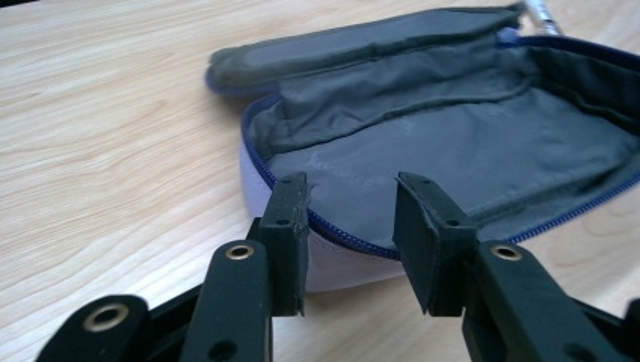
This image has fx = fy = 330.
Question: how far away is the open pencil case at pixel [421, 136] from the camera in this shot
Tell me briefly.
Answer: 20.5 cm from the camera.

Question: How far is the point at [340, 338] from me, looking through this camera? Tell me briefly.
Answer: It's about 13.5 cm away.

Question: Tell me which of the point at [370, 44] and the point at [174, 243] is more distant from the lens. Tell me briefly.
Answer: Looks like the point at [370, 44].

Question: Which is at a greater distance from the camera, the point at [0, 222] or the point at [367, 15]? Tell me briefly.
Answer: The point at [367, 15] is the more distant one.

Question: Could you estimate how far the point at [462, 178] is from the camera? Tell me briefly.
Answer: It's roughly 18.3 cm from the lens.

